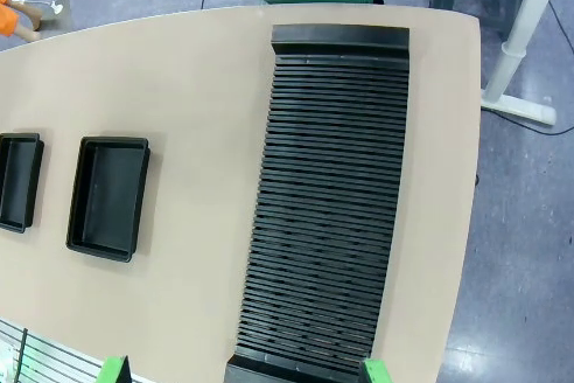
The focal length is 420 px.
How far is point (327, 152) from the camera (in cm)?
50.4
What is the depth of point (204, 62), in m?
0.591
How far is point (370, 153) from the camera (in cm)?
48.3
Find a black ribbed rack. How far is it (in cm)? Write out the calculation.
Position in the image: (324, 217)
Endpoints: (257, 206), (393, 225)
Size in the image = √((393 - 257)² + (225 - 206)²) = 137 px
Physical size ≈ 17.6 cm
Depth = focal length · physical size / size in the image = 420 · 17.6 / 137 = 54.0 cm
